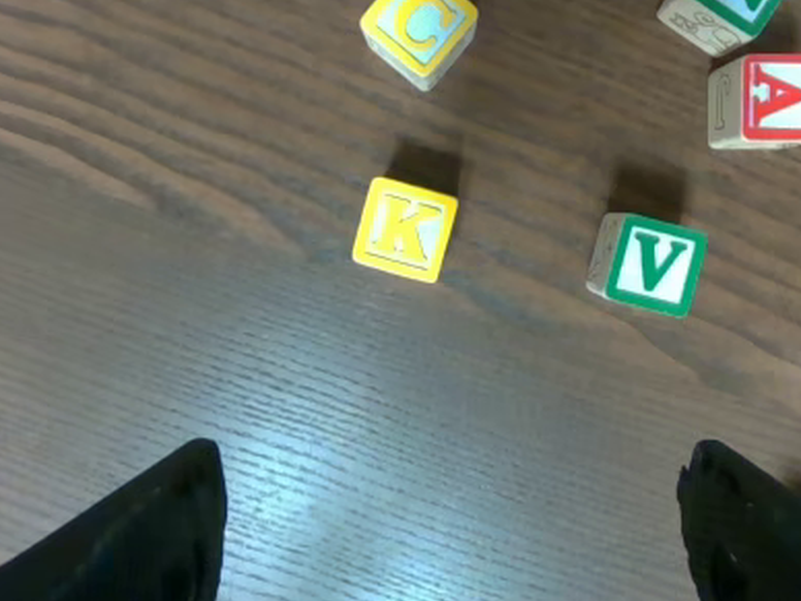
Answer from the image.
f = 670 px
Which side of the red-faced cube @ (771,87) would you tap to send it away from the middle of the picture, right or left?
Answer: Left.
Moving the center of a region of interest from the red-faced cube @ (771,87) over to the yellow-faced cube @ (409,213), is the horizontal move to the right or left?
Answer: Left.
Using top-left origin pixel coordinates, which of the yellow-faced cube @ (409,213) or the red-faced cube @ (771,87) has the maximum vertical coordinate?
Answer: The yellow-faced cube.
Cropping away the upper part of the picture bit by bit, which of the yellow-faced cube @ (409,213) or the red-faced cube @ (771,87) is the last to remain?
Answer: The yellow-faced cube.
